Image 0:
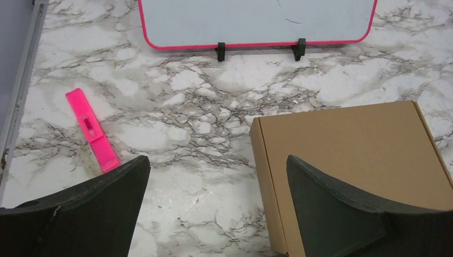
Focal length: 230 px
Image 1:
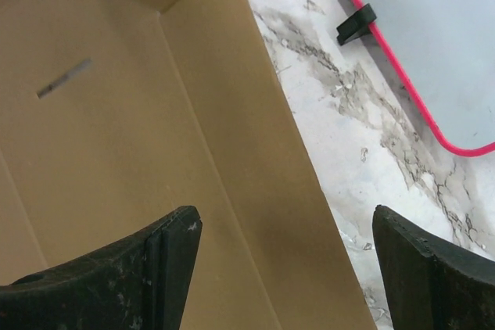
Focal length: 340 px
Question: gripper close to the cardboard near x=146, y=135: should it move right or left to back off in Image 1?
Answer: Right

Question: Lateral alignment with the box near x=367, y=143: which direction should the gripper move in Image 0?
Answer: Right

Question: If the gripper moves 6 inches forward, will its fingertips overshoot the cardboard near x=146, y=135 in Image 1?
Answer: Yep

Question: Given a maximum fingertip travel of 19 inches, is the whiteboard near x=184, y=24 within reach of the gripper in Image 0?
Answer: Yep

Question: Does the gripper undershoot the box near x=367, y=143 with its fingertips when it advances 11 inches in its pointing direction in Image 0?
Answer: Nope

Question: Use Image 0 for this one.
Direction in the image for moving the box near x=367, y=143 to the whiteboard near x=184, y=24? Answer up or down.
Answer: Up

